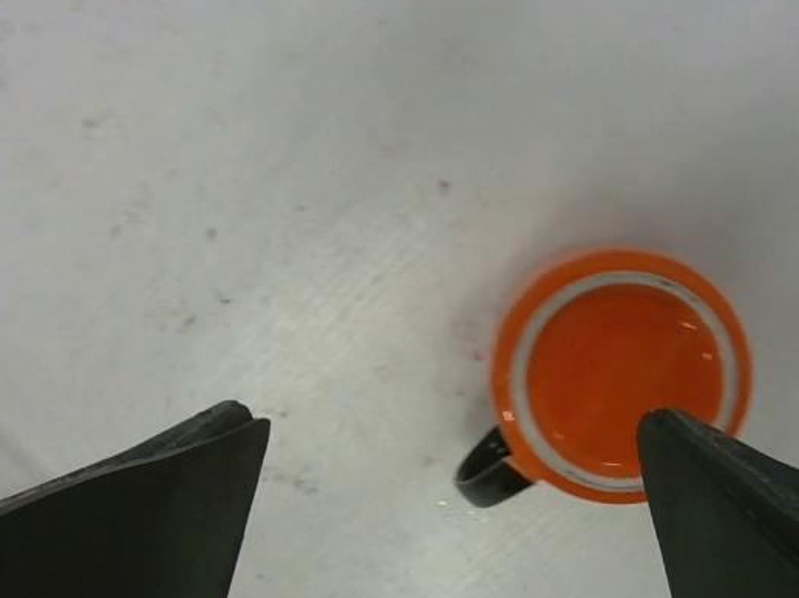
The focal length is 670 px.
Along the approach axis only, how far from the fingertips to the handle?
a. 4 cm
b. 6 cm
Answer:
a
Along the approach axis only, how far from the fingertips to the mug? A rough figure will do.
Answer:
5 cm
Check: the handle lies to the left of the end effector?
a. Yes
b. No
Answer:
b
Horizontally speaking, is the mug right of the tool tip?
a. Yes
b. No
Answer:
a
